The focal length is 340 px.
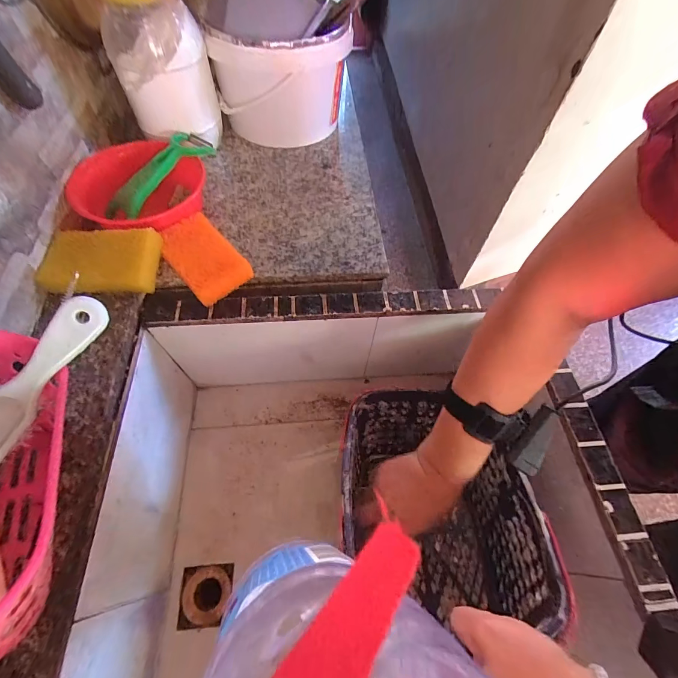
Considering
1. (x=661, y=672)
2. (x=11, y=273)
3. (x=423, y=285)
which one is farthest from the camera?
(x=423, y=285)

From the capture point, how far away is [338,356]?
1.736ft

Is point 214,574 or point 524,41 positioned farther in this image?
point 524,41

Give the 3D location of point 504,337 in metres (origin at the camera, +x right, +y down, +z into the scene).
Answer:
(0.145, -0.001, 0.297)

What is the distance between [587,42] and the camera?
83.4 cm

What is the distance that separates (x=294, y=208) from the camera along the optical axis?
1.731 ft

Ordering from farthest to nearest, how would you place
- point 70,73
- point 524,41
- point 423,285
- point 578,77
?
point 423,285, point 524,41, point 578,77, point 70,73

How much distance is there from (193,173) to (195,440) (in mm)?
404

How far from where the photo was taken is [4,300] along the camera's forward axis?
13.77 inches

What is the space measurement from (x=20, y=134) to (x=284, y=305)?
1.140 ft

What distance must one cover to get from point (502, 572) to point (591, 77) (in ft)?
2.931

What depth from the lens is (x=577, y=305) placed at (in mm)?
256

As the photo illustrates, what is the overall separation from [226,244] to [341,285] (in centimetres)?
16.0

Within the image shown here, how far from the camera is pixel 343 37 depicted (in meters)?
0.528

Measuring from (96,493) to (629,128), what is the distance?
4.031 feet

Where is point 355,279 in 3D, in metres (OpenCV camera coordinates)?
(0.023, -0.082, 0.467)

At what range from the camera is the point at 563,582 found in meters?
0.286

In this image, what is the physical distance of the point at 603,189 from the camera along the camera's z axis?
0.766 feet

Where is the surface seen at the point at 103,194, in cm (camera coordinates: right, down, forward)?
(-33.5, -20.6, 48.1)

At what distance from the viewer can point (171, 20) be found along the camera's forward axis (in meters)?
0.440

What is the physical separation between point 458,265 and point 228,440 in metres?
1.079

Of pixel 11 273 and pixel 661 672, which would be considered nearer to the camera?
pixel 661 672
